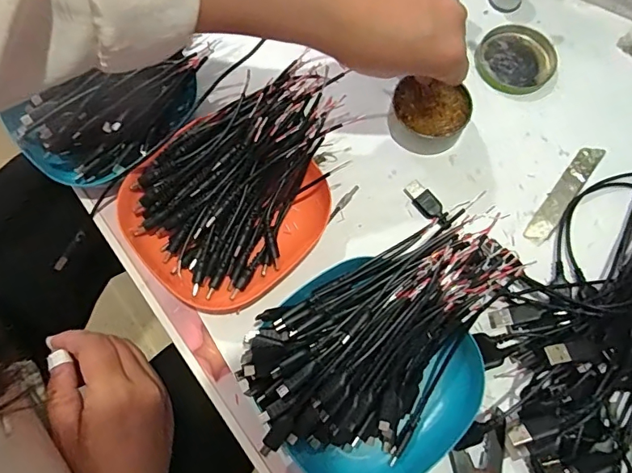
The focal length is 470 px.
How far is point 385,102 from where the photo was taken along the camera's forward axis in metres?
0.410

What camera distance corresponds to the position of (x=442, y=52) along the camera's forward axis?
0.298 m

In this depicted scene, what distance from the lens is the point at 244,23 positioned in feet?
0.882

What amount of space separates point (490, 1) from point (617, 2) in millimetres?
117

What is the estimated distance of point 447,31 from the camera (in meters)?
0.295

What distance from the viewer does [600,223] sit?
1.230ft

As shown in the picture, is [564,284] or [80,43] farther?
[564,284]

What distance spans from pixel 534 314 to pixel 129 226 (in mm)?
304

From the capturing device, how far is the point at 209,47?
0.383 metres

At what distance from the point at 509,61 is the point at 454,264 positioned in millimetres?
222

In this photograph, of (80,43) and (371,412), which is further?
(371,412)

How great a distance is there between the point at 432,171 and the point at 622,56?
0.212m

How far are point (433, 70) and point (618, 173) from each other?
19.7 centimetres

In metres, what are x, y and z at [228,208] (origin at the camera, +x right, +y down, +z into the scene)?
(-0.066, -0.021, 0.355)

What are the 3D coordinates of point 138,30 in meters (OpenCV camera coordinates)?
(-0.094, -0.110, 0.252)

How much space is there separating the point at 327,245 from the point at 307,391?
0.376 ft

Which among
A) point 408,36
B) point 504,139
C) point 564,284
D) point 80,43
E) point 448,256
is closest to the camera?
point 80,43

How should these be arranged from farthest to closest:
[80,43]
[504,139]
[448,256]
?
[504,139]
[448,256]
[80,43]

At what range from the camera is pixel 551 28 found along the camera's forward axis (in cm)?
43.9

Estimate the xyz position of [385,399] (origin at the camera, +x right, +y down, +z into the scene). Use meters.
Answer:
(0.046, 0.107, 0.311)

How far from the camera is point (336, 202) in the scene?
0.380m

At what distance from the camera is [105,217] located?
37.8cm

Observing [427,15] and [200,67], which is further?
[200,67]
